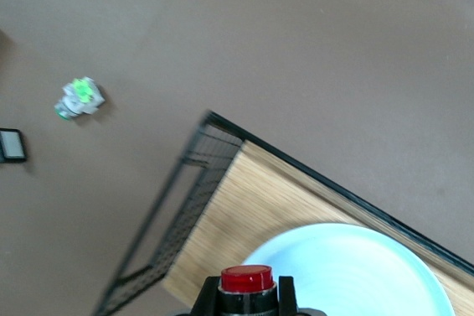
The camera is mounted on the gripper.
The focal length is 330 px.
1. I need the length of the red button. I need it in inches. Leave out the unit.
0.9
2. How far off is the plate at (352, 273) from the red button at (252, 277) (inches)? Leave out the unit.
6.1
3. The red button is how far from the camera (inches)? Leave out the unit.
5.3
